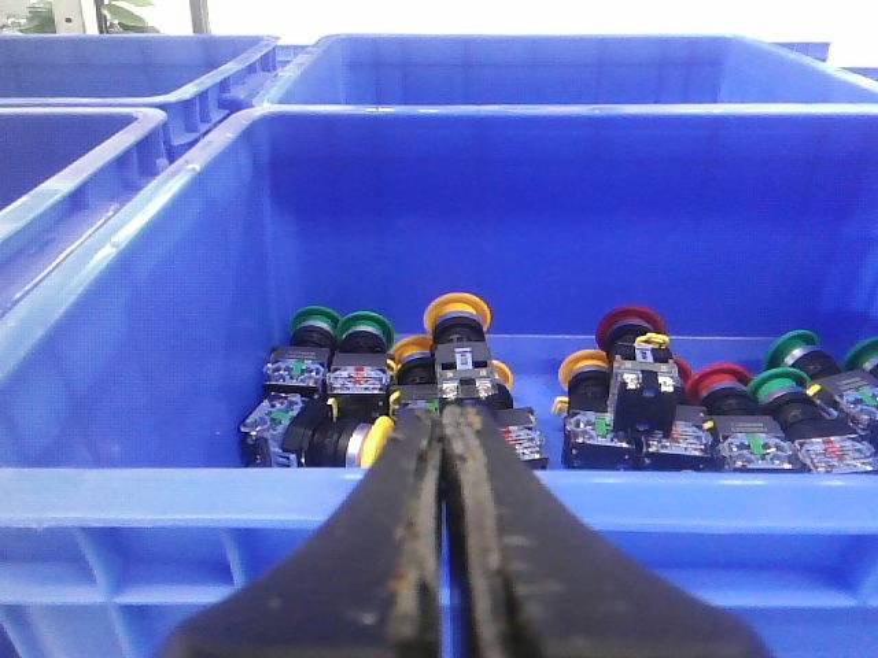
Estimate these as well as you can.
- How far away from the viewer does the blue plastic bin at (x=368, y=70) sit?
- 70.0 cm or so.
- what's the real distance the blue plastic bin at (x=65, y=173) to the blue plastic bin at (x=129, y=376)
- Approximately 12.1 cm.
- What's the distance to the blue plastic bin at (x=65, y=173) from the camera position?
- Maybe 30.4 cm.
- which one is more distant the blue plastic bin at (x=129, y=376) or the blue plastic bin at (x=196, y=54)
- The blue plastic bin at (x=196, y=54), I'd say.
